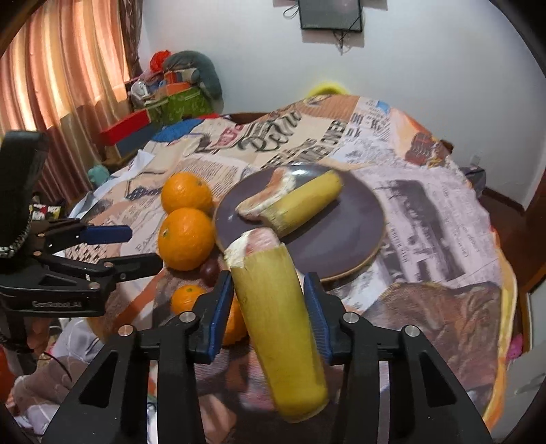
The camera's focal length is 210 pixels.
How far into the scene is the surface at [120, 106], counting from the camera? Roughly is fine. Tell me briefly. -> Roughly 1220 mm.
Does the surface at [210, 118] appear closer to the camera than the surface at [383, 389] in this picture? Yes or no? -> no
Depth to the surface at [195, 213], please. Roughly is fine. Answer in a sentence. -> It's roughly 195 mm from the lens.
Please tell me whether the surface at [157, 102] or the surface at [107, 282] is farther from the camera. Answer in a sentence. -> The surface at [157, 102] is the more distant one.
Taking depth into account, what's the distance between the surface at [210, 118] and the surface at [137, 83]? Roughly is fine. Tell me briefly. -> 1116 mm or so.
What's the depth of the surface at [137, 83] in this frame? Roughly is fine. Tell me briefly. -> Depth: 1275 mm.
